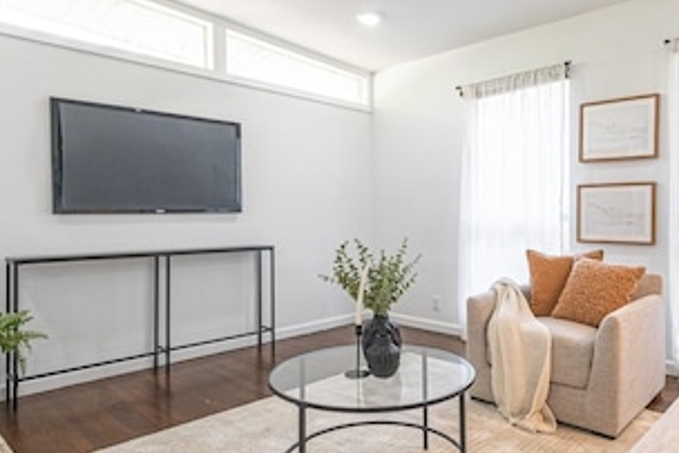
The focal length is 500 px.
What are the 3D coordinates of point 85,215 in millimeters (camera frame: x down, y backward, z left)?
(-83, -3588, 1586)

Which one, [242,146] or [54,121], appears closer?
[54,121]

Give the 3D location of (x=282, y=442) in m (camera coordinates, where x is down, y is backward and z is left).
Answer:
(1.03, -2.50, 0.23)

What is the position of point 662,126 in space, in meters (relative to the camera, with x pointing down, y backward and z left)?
(-0.68, -3.05, -2.19)

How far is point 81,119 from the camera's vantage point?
3.51m

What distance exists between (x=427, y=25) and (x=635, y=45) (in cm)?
156

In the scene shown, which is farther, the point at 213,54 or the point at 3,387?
the point at 213,54

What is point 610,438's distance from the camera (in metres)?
2.25

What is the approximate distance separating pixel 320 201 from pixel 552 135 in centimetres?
218

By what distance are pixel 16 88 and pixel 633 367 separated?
12.5 feet

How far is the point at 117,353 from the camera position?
3.73 m

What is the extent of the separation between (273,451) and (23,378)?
172 centimetres

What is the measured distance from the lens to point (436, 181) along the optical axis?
15.0ft

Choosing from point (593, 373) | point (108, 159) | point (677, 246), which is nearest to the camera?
point (593, 373)

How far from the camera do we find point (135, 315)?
3805 mm

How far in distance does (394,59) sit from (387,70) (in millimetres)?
279

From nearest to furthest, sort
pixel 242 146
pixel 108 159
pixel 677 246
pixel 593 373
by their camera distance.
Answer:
1. pixel 593 373
2. pixel 677 246
3. pixel 108 159
4. pixel 242 146

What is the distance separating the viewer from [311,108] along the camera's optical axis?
185 inches

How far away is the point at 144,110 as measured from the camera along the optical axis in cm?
375

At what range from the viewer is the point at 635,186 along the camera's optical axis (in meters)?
3.19

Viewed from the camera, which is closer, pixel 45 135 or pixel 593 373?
pixel 593 373

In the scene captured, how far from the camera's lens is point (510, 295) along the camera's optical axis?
8.91 ft

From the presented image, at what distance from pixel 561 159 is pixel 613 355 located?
1.86 m
